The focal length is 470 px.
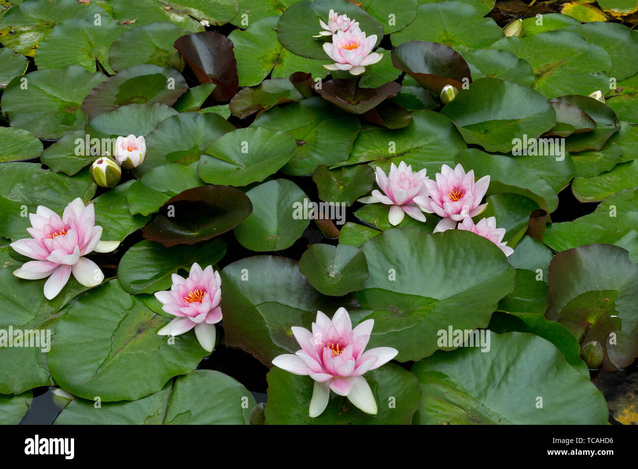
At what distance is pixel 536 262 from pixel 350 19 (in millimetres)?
2508

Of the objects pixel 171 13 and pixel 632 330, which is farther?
pixel 171 13

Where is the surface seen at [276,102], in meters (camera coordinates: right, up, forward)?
(-0.28, 0.87, 3.08)

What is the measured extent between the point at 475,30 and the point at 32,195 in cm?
344

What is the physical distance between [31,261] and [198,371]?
1.07 metres

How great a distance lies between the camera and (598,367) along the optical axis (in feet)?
6.46

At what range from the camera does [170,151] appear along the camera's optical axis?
2844mm

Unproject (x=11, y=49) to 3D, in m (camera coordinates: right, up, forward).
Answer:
(-2.51, 1.51, 3.83)

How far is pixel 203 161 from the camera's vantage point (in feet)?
8.93

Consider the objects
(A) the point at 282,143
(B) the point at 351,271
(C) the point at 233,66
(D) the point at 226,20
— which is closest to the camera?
(B) the point at 351,271

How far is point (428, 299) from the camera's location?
6.64 feet

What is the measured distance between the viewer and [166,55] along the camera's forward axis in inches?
142

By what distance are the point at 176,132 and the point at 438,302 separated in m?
1.88

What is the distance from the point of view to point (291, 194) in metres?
2.52

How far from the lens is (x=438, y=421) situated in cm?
175

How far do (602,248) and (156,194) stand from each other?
88.3 inches

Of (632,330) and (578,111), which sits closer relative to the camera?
(632,330)

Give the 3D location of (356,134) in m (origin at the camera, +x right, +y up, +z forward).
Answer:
(0.23, 0.63, 2.94)

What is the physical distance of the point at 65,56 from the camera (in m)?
3.67

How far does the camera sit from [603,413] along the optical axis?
171 cm

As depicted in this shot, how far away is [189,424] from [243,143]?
1.61 m
